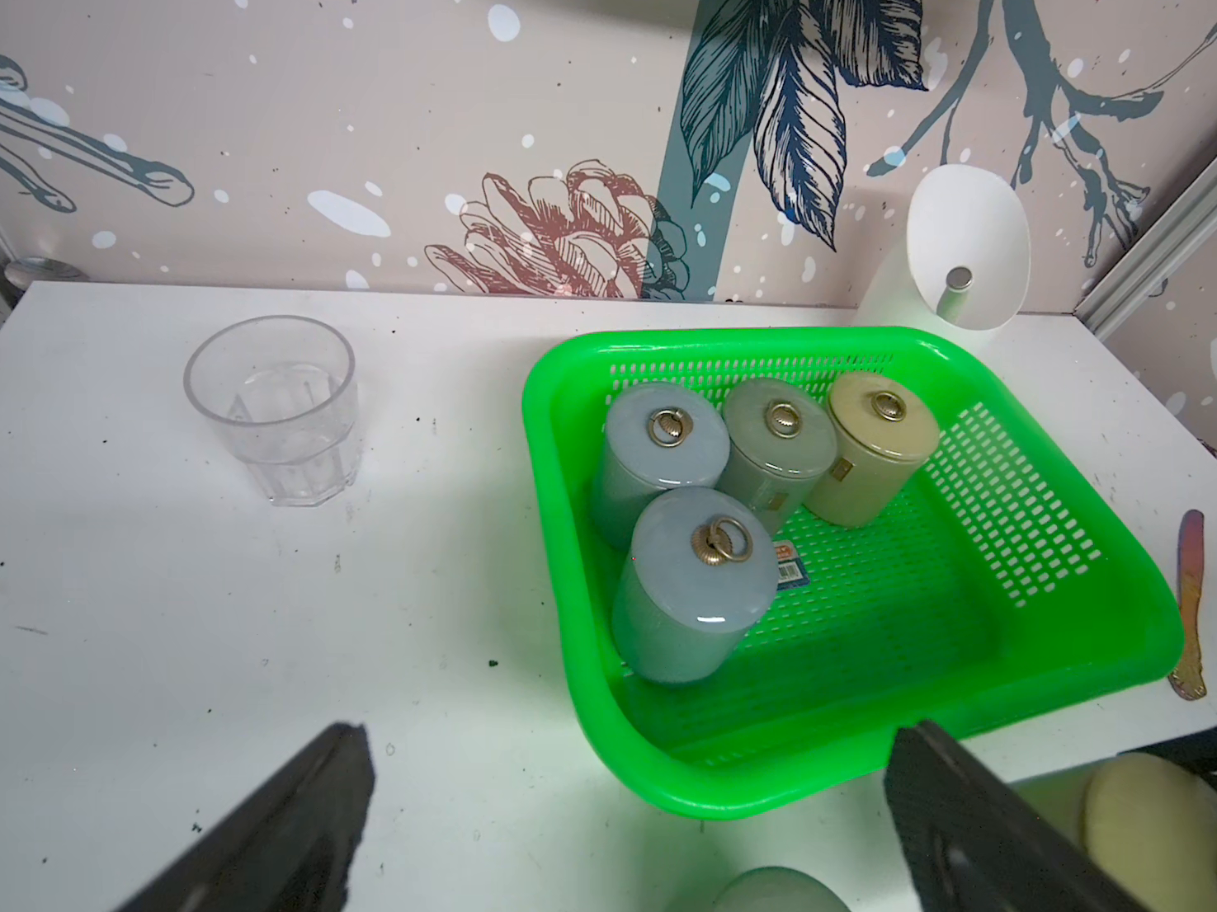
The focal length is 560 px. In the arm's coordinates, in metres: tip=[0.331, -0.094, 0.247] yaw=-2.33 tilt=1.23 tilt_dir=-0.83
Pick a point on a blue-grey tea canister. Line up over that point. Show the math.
Blue-grey tea canister: pixel (777, 424)
Going straight down, the gripper lands at: (531, 895)
Gap right in the image ~ 0.122 m
Gap up in the image ~ 0.216 m
Image right, in the arm's axes = (cos(yaw), sin(yaw)) = (cos(-2.33), sin(-2.33)) = (-0.688, -0.725)
Image up, in the arm's axes = (-sin(yaw), cos(yaw)) = (0.725, -0.688)
Move = gap right * image right + gap up * image up = 0.122 * (-0.688, -0.725) + 0.216 * (0.725, -0.688) = (0.073, -0.237) m
Goal = tip + move = (0.331, -0.094) + (0.073, -0.237) = (0.404, -0.331) m
Distance to move = sqrt(0.073**2 + (-0.237)**2) = 0.248 m
Already lined up (within 0.02 m)? 0.248 >= 0.02, so no
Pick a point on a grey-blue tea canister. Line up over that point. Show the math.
Grey-blue tea canister: pixel (700, 578)
Going straight down, the gripper lands at: (531, 895)
Gap right in the image ~ 0.059 m
Gap up in the image ~ 0.102 m
Image right, in the arm's axes = (cos(yaw), sin(yaw)) = (cos(-2.33), sin(-2.33)) = (-0.688, -0.725)
Image up, in the arm's axes = (-sin(yaw), cos(yaw)) = (0.725, -0.688)
Move = gap right * image right + gap up * image up = 0.059 * (-0.688, -0.725) + 0.102 * (0.725, -0.688) = (0.033, -0.113) m
Goal = tip + move = (0.331, -0.094) + (0.033, -0.113) = (0.364, -0.207) m
Distance to move = sqrt(0.033**2 + (-0.113)**2) = 0.118 m
Already lined up (within 0.02 m)? 0.118 >= 0.02, so no
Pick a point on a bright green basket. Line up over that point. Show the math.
Bright green basket: pixel (975, 613)
Going straight down, the gripper lands at: (531, 895)
Gap right in the image ~ 0.308 m
Gap up in the image ~ 0.160 m
Image right, in the arm's axes = (cos(yaw), sin(yaw)) = (cos(-2.33), sin(-2.33)) = (-0.688, -0.725)
Image up, in the arm's axes = (-sin(yaw), cos(yaw)) = (0.725, -0.688)
Move = gap right * image right + gap up * image up = 0.308 * (-0.688, -0.725) + 0.160 * (0.725, -0.688) = (-0.096, -0.333) m
Goal = tip + move = (0.331, -0.094) + (-0.096, -0.333) = (0.235, -0.427) m
Distance to move = sqrt((-0.096)**2 + (-0.333)**2) = 0.347 m
Already lined up (within 0.02 m)? 0.347 >= 0.02, so no
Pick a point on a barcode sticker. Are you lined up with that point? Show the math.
Barcode sticker: pixel (794, 575)
Going straight down, the gripper lands at: (531, 895)
Gap right in the image ~ 0.167 m
Gap up in the image ~ 0.173 m
Image right, in the arm's axes = (cos(yaw), sin(yaw)) = (cos(-2.33), sin(-2.33)) = (-0.688, -0.725)
Image up, in the arm's axes = (-sin(yaw), cos(yaw)) = (0.725, -0.688)
Move = gap right * image right + gap up * image up = 0.167 * (-0.688, -0.725) + 0.173 * (0.725, -0.688) = (0.011, -0.240) m
Goal = tip + move = (0.331, -0.094) + (0.011, -0.240) = (0.342, -0.334) m
Distance to move = sqrt(0.011**2 + (-0.240)**2) = 0.240 m
Lined up (within 0.02 m)? 0.240 >= 0.02, so no
